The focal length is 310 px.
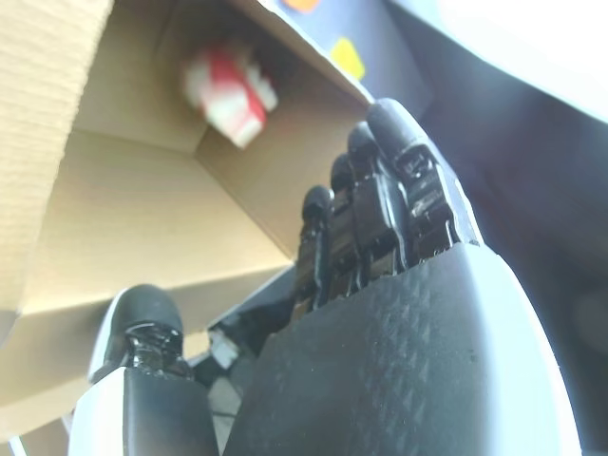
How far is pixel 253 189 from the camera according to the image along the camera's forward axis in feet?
0.950

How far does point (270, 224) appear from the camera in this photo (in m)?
0.282

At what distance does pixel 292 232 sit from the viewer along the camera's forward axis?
0.273 metres

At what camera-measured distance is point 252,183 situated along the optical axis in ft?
0.952

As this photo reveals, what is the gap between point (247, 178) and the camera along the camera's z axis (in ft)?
0.960

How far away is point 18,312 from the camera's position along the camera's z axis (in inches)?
4.57
